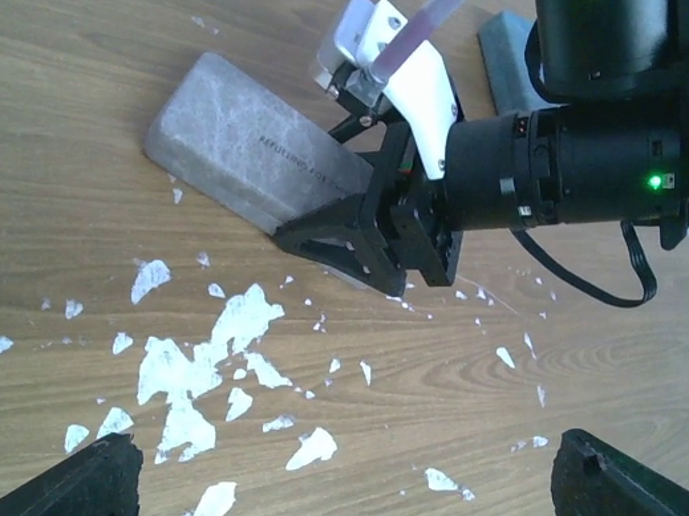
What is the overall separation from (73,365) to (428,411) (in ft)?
0.713

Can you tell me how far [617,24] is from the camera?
0.194m

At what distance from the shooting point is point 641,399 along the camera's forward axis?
1.632 ft

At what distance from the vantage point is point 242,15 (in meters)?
0.358

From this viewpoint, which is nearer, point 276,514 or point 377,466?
point 276,514

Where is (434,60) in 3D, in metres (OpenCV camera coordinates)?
(0.043, -0.094, 0.250)

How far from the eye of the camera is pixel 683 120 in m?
0.205

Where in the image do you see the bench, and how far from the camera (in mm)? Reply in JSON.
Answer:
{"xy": [39, 74], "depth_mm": 269}

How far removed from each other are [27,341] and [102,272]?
46mm

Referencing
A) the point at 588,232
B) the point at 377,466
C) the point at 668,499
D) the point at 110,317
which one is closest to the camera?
the point at 668,499

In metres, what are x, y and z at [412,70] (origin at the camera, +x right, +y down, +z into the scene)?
(0.030, -0.083, 0.233)

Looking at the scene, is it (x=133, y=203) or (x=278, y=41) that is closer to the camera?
(x=133, y=203)

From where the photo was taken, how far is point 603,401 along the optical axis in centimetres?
46.0

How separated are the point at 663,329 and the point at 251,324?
48.4 centimetres

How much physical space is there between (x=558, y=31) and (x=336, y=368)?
210mm

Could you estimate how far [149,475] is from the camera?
0.240 m

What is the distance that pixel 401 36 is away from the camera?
0.688 ft

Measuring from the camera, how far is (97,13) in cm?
29.8
